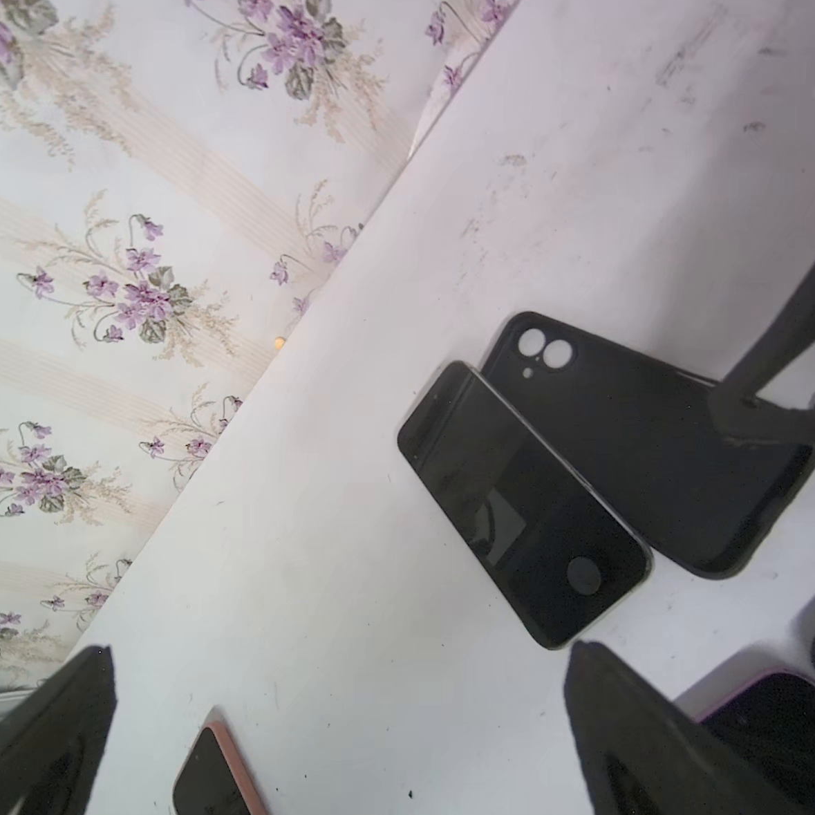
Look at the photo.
The glossy black rectangular phone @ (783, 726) is the target; the vertical direction the black phone case @ (700, 489) needs to travel in the image is down.
The gripper lines up with the black phone case @ (700, 489) by moving to the right.
Horizontal side of the glossy black rectangular phone where the fingertips appear: left
